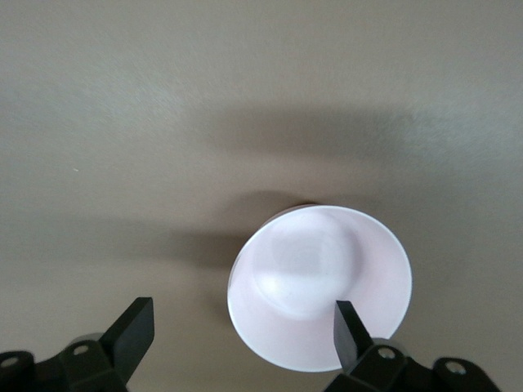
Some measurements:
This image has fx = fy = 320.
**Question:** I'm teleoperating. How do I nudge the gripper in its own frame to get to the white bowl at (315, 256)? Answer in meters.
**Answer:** Right by 0.048 metres, up by 0.013 metres and forward by 0.073 metres.

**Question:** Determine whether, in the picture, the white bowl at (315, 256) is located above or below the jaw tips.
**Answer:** Above.

